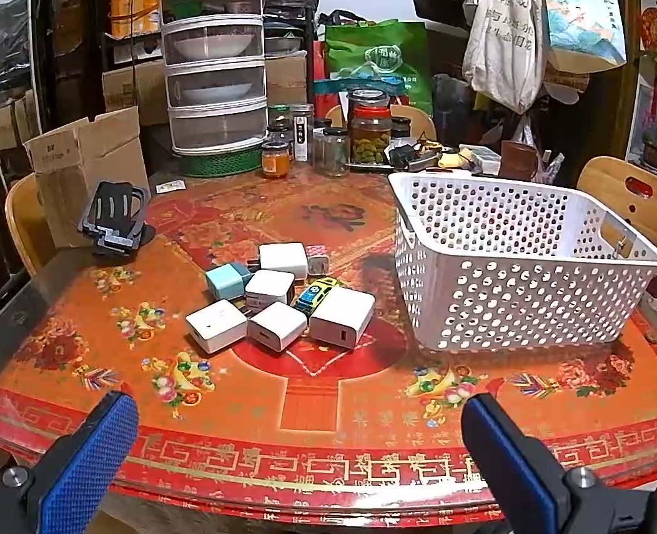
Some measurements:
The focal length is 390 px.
Q: nearer the camera? the open cardboard box at 87,171 or the small white cube chargers at 283,295
Answer in a sentence.
A: Of the open cardboard box at 87,171 and the small white cube chargers at 283,295, the one in front from the camera's view is the small white cube chargers.
Q: Estimate the distance between the camera and the white perforated plastic basket at 518,277. Report lengths in cm. Answer in a sentence.
A: The white perforated plastic basket at 518,277 has a depth from the camera of 30.5 centimetres.
Q: Depth to the bench at 249,408, please. Report lengths in cm. Answer in a sentence.
A: In camera coordinates, the bench at 249,408 has a depth of 31.2 centimetres.
Q: please estimate depth for point 586,275
Report lengths in cm. Answer in a sentence.
A: Measured from the camera, point 586,275 is 30.1 centimetres away.
Q: does the small yellow-green toy car at 321,293 exceed 55 centimetres in distance from the camera
Write 1 for yes and 0 for no.
A: 0
Q: Need depth of point 147,244 from the camera. Report lengths in cm. Answer in a sentence.
A: From the lens, point 147,244 is about 56.7 centimetres away.
Q: Does point 202,453 or point 32,207 sit farther from the camera? Answer in a sentence.
A: Ranking point 202,453 and point 32,207 by depth, the farther comes out as point 32,207.
Q: Let me know the depth of point 0,261. Report lengths in cm. Answer in a sentence.
A: Point 0,261 has a depth from the camera of 72.9 centimetres.
